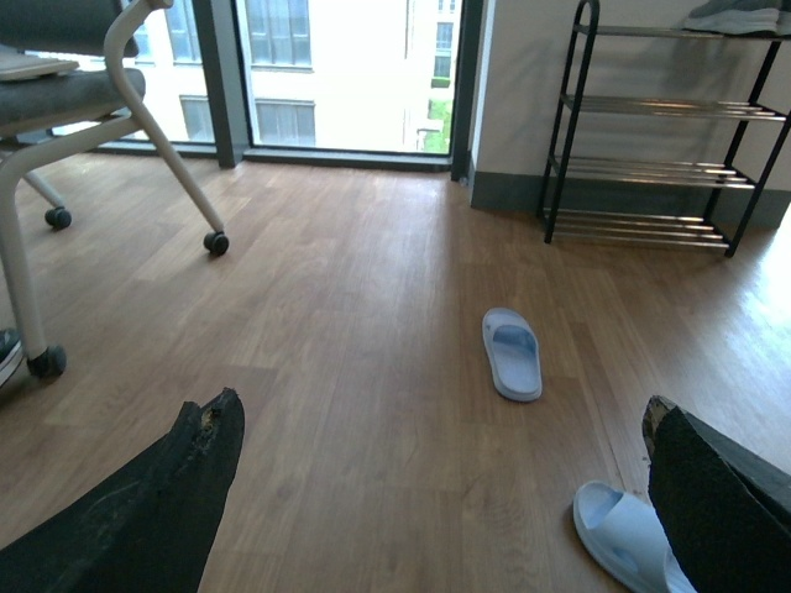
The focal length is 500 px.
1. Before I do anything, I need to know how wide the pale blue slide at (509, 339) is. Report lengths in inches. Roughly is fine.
4in.
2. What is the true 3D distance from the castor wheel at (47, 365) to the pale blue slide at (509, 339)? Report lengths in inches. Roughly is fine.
32in.
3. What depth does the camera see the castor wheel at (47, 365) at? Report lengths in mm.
815mm.
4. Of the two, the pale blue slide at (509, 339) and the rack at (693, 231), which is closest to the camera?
The pale blue slide.
